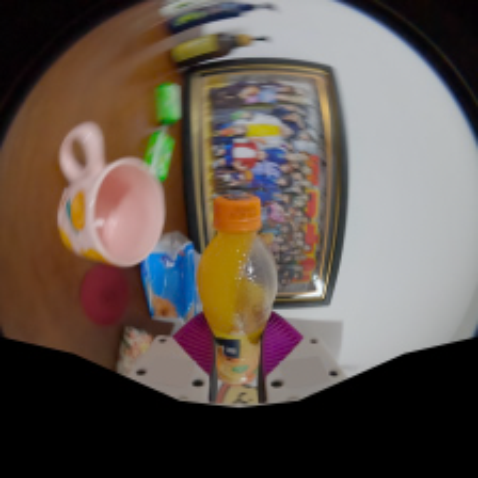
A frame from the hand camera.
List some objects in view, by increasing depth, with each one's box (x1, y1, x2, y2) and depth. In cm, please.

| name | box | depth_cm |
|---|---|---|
| dark red round object | [81, 265, 128, 324] | 19.4 |
| pink mug | [58, 122, 166, 267] | 19.5 |
| floral patterned object | [117, 326, 154, 376] | 22.1 |
| green packet | [154, 83, 181, 124] | 24.3 |
| green packet | [145, 126, 175, 181] | 26.1 |
| blue snack package | [141, 233, 203, 326] | 28.6 |
| framed group photo | [184, 60, 348, 307] | 33.4 |

